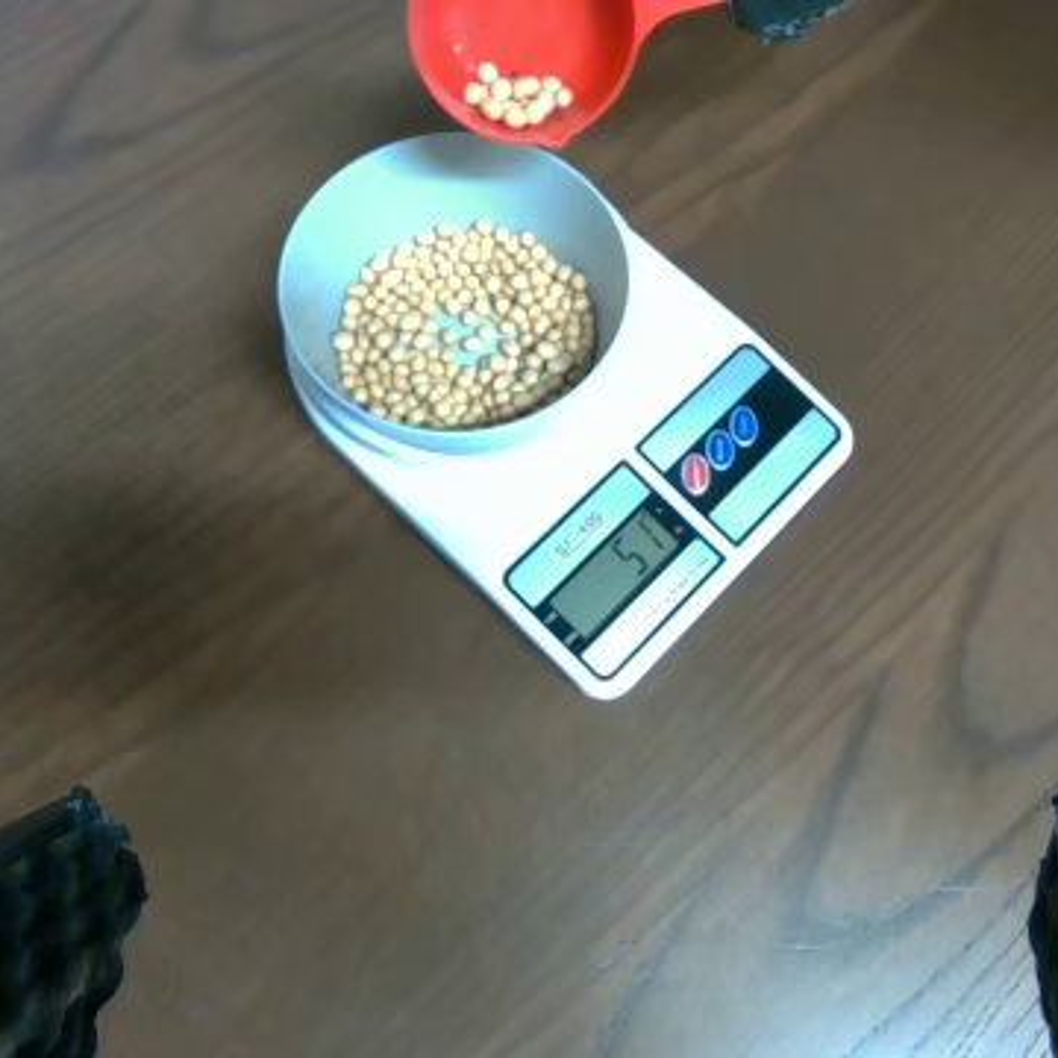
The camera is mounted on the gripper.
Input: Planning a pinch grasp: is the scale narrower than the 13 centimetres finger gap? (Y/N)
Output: N
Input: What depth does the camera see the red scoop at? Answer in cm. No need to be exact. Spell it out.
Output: twenty-seven centimetres
